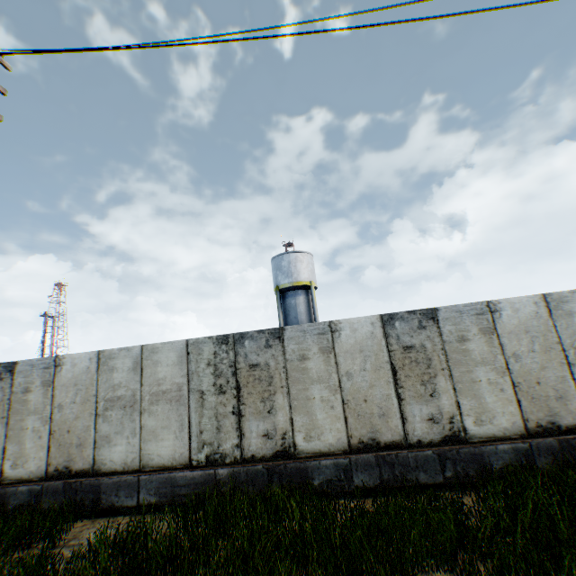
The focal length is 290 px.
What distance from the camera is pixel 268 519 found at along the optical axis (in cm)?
525

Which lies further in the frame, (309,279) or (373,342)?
(309,279)

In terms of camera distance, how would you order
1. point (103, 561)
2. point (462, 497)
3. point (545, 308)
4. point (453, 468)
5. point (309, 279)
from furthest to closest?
point (309, 279)
point (545, 308)
point (453, 468)
point (462, 497)
point (103, 561)

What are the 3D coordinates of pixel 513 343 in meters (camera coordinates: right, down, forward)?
(5.07, 1.24, 6.48)

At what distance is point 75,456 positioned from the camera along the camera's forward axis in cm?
702

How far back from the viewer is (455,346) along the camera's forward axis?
6602 millimetres

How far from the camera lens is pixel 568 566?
3258 millimetres

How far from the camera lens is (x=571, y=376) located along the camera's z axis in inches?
244

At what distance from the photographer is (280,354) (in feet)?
23.1

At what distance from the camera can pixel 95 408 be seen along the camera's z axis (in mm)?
7250

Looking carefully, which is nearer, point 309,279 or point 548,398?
point 548,398

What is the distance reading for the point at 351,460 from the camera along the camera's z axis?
6.27m

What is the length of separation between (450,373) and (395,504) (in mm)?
2908

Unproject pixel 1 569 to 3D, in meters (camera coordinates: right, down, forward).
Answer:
(-4.84, 4.75, 4.87)

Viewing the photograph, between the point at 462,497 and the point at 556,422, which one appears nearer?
the point at 462,497

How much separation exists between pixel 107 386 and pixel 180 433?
2.30 metres

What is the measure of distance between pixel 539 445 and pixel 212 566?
21.5ft

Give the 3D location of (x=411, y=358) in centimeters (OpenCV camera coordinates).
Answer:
(286, 163, 665)

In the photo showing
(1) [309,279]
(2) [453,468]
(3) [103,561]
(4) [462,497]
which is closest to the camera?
(3) [103,561]

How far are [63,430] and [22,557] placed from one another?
2559 mm

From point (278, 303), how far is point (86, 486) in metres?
19.6

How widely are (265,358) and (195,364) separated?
1.79 meters

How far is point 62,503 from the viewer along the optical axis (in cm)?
652
